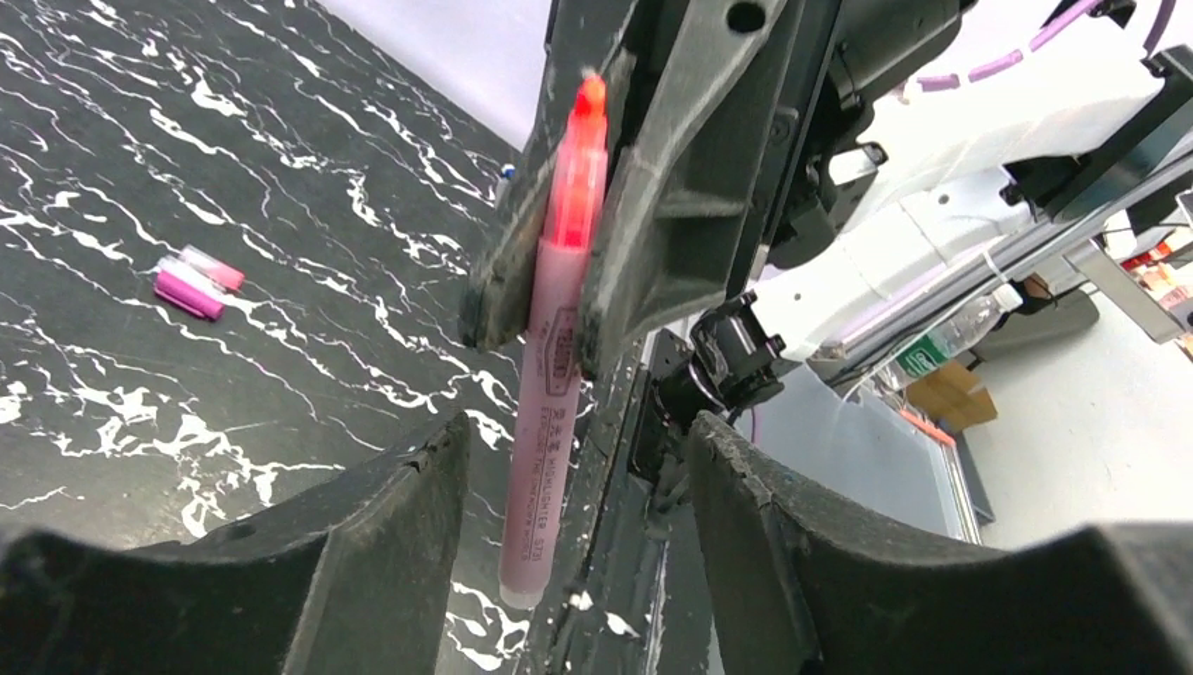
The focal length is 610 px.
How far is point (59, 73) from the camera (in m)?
0.432
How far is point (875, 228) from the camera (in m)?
0.451
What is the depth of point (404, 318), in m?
0.485
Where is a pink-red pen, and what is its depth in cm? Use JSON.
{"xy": [553, 369], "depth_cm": 10.6}
